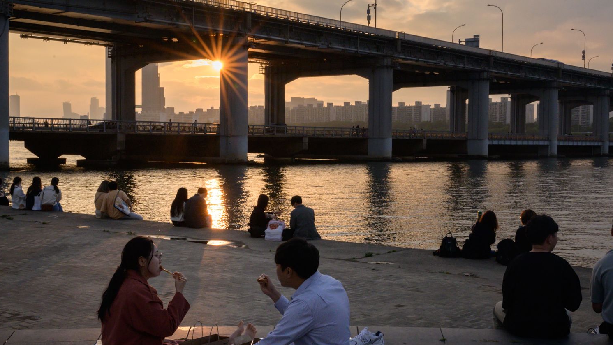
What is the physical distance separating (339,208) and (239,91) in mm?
40076

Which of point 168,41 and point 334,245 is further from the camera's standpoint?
point 168,41

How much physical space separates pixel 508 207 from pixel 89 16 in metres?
39.1

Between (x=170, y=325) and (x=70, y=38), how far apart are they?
69.0 metres

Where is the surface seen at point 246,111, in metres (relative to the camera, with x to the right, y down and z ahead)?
(-6.10, -6.23, 68.73)

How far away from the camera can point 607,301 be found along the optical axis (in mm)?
7077

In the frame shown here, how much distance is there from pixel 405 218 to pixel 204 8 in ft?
138

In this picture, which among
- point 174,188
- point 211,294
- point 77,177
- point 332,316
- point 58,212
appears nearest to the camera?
point 332,316

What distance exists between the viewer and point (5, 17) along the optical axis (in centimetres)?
5010

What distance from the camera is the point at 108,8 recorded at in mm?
55888

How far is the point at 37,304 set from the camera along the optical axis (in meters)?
9.68

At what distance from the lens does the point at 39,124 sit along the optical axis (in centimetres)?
5801

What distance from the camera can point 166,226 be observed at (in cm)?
1977

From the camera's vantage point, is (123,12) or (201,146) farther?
(201,146)

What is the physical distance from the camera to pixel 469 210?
29.9m

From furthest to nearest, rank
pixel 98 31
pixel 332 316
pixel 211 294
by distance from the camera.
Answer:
1. pixel 98 31
2. pixel 211 294
3. pixel 332 316

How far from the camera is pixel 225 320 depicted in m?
8.87

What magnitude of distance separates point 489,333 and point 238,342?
10.0 ft

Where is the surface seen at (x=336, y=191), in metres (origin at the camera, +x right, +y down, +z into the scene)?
(1.78, 1.10, 39.77)

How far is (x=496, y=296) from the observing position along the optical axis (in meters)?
10.4

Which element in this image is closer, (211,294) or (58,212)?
(211,294)

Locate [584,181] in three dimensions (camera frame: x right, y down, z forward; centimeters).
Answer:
(2117, 69, 5063)

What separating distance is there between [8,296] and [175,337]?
3877mm
